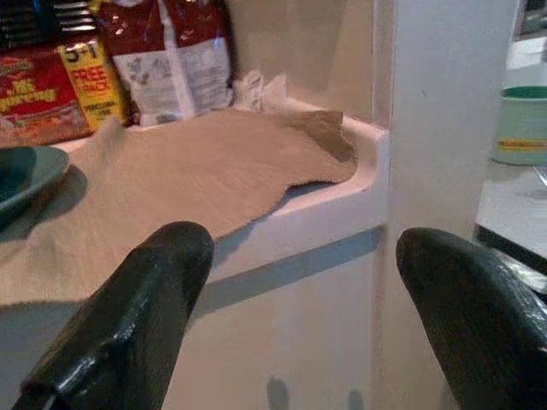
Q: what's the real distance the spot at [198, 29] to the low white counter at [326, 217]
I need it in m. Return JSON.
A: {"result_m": 0.370}
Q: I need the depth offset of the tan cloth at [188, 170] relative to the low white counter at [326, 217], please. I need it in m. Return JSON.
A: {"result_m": 0.074}
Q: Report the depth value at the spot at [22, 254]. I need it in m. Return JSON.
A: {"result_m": 0.201}
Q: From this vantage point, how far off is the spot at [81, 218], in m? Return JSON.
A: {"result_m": 0.244}
